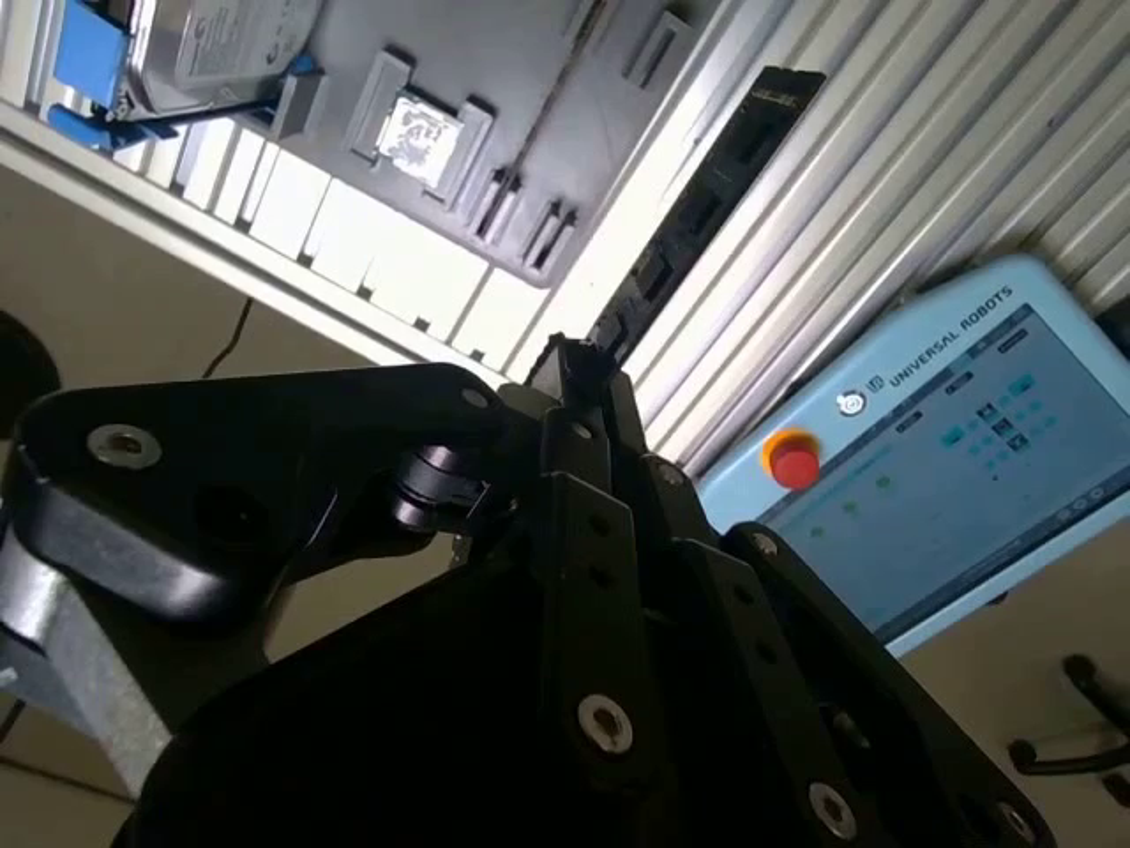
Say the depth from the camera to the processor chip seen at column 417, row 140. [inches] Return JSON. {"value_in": 14.4}
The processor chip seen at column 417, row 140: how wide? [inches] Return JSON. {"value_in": 1.5}
